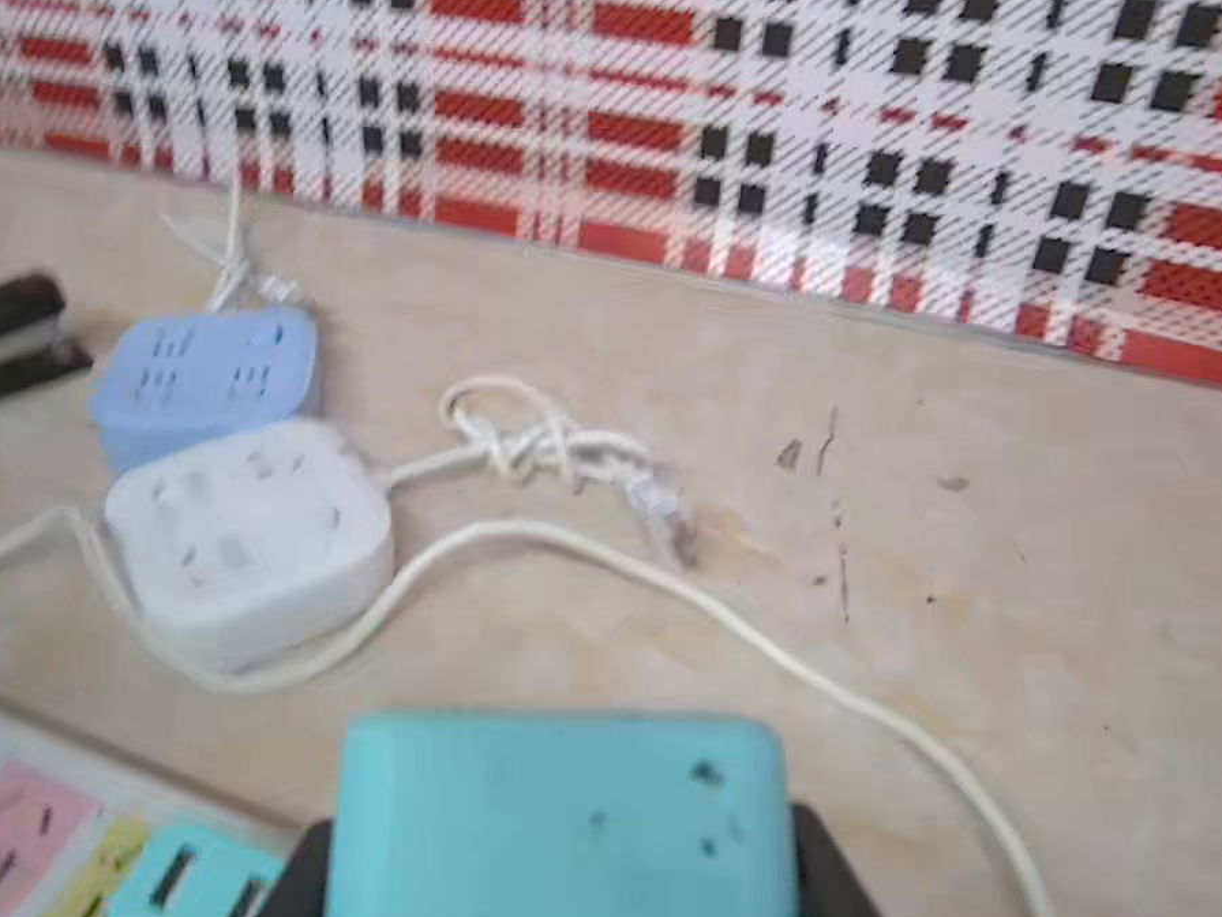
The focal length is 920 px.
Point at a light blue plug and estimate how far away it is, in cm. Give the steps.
Location: (199, 381)
Edges: (90, 409), (317, 341)
Size in pixels = √((317 - 90)² + (409 - 341)²) = 237 px
Real size ≈ 10.7 cm
Depth = focal length · real size / size in pixels = 920 · 10.7 / 237 = 41.5 cm
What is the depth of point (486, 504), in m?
0.415
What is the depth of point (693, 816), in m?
0.077
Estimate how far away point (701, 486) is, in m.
0.433
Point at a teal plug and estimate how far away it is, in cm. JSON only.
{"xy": [190, 898], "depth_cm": 19.8}
